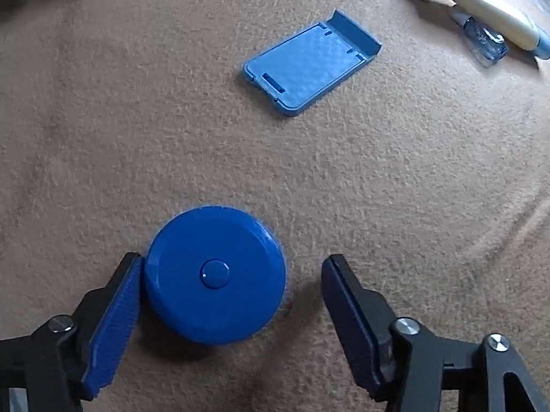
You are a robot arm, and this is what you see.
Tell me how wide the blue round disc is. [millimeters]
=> About 49 millimetres
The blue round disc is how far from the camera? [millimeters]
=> About 110 millimetres
